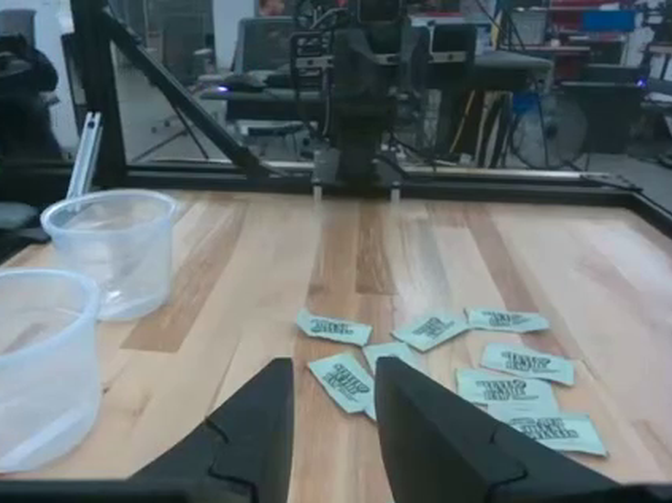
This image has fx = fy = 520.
### If the goal is to get the green-and-white packet at pixel (437, 327) nearer the photo's vertical midline, should I tap its left or right side?
Right

### If the arm picks up the green-and-white packet at pixel (437, 327) and sets it down on the pale green packet at pixel (328, 327), is its sideways motion in the image leftward?
Yes

